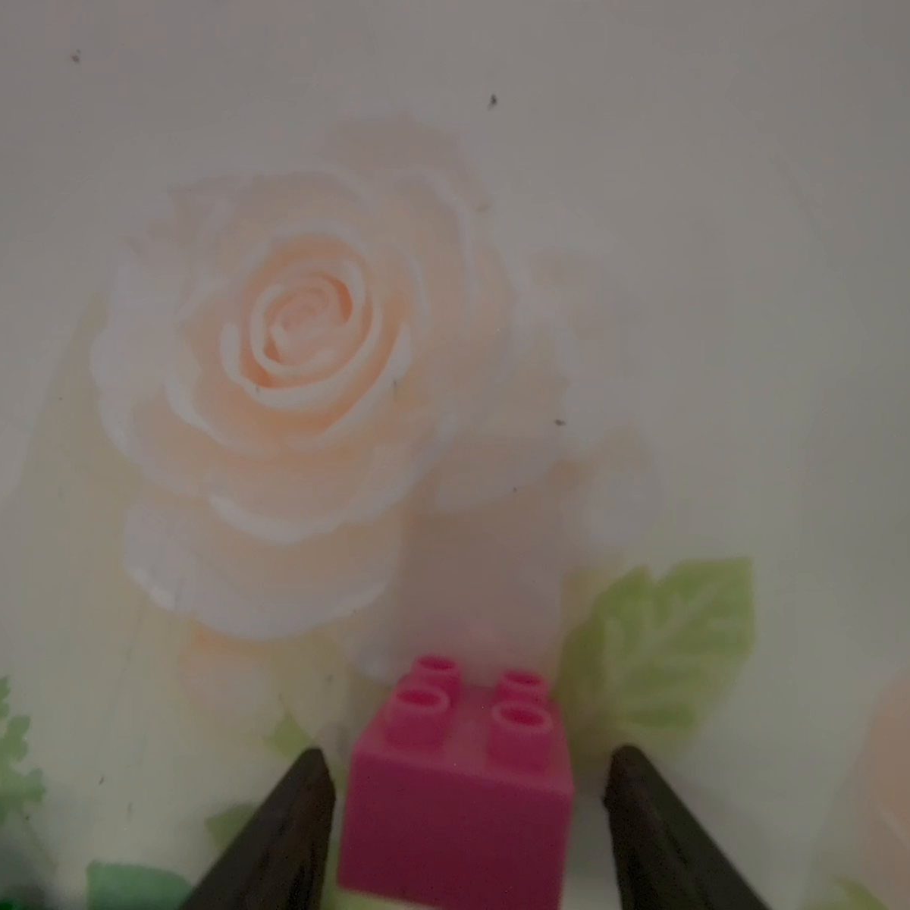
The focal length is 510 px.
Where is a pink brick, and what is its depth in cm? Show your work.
Pixel: (459, 794)
Edges: (350, 772), (572, 799)
Apparent size = √((572 - 350)² + (799 - 772)²) = 224 px
True size ≈ 3.3 cm
Distance = focal length · true size / apparent size = 510 · 3.3 / 224 = 7.5 cm
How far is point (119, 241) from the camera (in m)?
0.113
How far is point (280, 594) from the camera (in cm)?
10.8
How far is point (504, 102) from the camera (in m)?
0.104
